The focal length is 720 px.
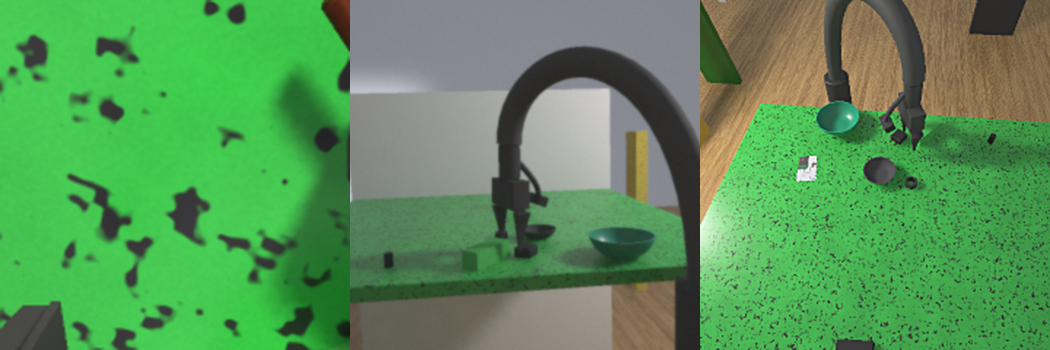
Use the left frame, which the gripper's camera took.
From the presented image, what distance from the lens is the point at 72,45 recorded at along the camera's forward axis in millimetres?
107

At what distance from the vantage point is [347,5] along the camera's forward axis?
82 mm

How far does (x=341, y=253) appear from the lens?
111 millimetres

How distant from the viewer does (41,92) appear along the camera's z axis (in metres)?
0.111

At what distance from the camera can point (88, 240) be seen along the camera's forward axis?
0.120m

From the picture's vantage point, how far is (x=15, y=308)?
129 millimetres

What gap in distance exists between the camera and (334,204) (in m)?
0.108
